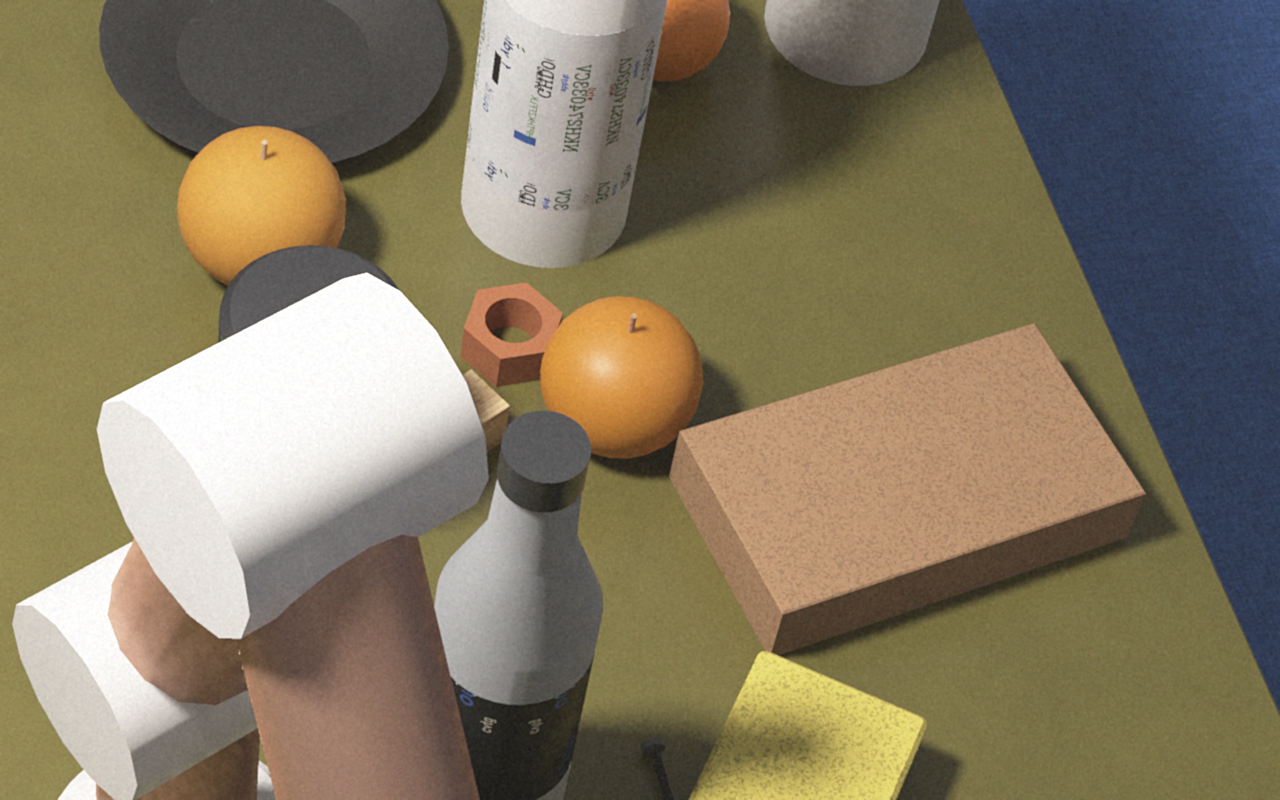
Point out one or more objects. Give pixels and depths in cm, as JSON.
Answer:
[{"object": "bottle", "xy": [524, 614], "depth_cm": 104.7}, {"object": "bolt", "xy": [654, 751], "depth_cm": 120.1}]

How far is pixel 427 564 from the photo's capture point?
1.25 meters

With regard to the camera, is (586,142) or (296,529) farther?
(586,142)

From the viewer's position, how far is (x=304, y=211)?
50.38 inches

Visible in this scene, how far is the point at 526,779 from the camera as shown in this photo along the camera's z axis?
44.28 inches

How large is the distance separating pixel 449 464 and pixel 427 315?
49.7 centimetres

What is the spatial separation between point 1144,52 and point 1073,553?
1290 mm

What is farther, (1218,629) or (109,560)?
(1218,629)

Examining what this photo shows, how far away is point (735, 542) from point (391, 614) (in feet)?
1.37

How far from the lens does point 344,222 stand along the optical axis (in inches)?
51.52

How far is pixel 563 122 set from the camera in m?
1.27

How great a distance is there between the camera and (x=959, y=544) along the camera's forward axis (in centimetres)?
124.5

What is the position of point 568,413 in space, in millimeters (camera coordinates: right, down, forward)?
(-30, 6, 1258)

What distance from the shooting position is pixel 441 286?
133.8 centimetres

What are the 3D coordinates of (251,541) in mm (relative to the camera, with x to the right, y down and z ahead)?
(-103, 38, 801)

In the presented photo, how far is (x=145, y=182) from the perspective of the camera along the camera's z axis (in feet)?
4.44

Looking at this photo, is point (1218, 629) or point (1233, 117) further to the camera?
point (1233, 117)

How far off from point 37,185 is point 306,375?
56.2 centimetres
